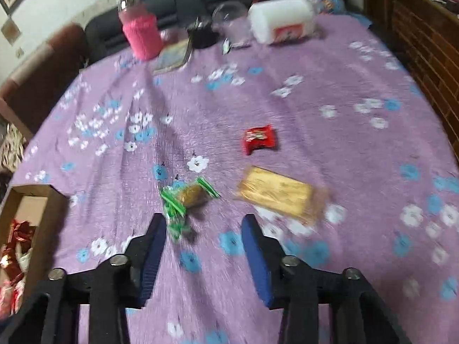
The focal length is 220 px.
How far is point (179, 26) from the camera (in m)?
1.177
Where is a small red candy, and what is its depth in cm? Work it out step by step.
Pixel: (257, 137)
Edges: (242, 143), (275, 134)
Apparent span = √((275 − 242)² + (143 − 134)²) = 34 px
Physical span ≈ 3.9 cm
Distance from the camera = focal length × physical span / apparent span = 220 × 3.9 / 34 = 25.2 cm
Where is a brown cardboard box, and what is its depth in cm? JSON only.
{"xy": [46, 204], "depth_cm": 26.4}
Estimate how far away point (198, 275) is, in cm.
18.5
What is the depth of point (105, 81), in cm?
51.4
